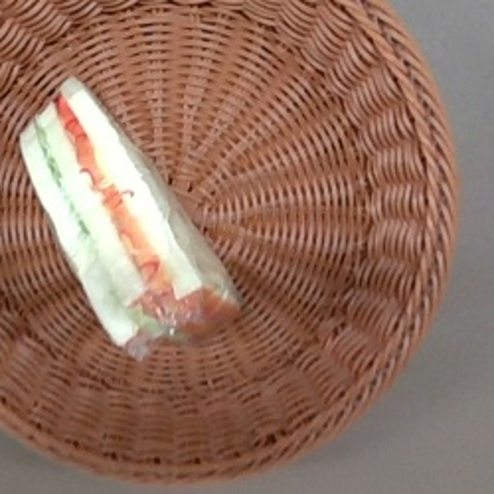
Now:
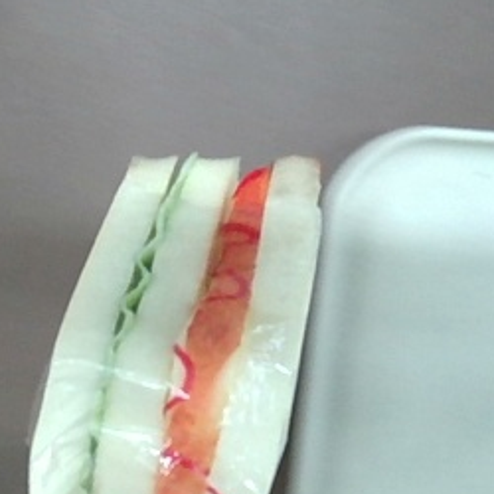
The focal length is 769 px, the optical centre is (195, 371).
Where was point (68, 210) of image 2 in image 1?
out of view
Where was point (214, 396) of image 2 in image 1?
out of view
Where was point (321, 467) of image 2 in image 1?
out of view
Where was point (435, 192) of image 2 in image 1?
out of view
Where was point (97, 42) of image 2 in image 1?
out of view
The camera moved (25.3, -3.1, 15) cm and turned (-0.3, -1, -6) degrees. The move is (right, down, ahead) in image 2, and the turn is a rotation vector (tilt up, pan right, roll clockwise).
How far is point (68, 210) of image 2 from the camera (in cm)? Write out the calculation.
Match in image 1: out of view, so can't triangulate
Depth by eye ~ 28.0 cm
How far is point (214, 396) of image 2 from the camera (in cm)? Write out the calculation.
Match in image 1: out of view, so can't triangulate
Depth by eye ~ 14.0 cm
